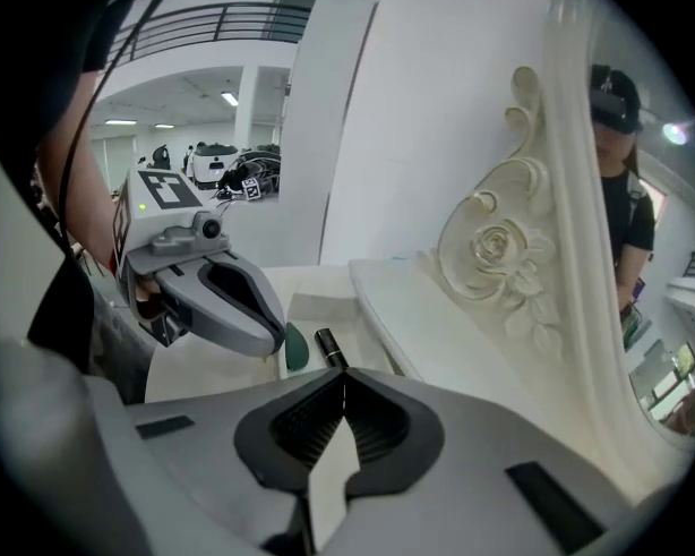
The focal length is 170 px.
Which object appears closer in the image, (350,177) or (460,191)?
(460,191)

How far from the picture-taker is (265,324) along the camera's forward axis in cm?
11.3

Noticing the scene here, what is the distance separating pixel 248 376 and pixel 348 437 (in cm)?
13.9

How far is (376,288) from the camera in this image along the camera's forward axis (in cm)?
21.1

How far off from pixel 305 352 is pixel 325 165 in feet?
2.686

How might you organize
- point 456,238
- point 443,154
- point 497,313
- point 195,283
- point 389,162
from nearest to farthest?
point 195,283
point 497,313
point 456,238
point 443,154
point 389,162

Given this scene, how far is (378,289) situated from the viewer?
0.690ft

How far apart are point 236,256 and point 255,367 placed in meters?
0.141

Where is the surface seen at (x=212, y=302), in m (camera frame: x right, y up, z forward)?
(-0.093, -0.017, 0.099)

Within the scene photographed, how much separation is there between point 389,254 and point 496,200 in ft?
0.887

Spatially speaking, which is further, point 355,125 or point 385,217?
point 355,125

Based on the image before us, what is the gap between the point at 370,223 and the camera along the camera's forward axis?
19.43 inches

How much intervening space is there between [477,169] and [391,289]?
0.754 feet

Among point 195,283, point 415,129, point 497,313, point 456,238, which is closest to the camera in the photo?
point 195,283

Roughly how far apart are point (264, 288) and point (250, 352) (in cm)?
6.0

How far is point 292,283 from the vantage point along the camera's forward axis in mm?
327

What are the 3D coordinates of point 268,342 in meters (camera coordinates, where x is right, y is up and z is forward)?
(-0.054, -0.044, 0.108)

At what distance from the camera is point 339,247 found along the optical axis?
2.447 feet

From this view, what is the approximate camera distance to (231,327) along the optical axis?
0.096m

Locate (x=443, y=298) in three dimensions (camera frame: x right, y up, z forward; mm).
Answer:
(137, -29, 225)

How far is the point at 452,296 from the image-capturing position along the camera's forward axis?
0.724 feet

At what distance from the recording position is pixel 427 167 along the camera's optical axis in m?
0.287

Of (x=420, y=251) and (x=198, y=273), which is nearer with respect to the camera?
(x=198, y=273)
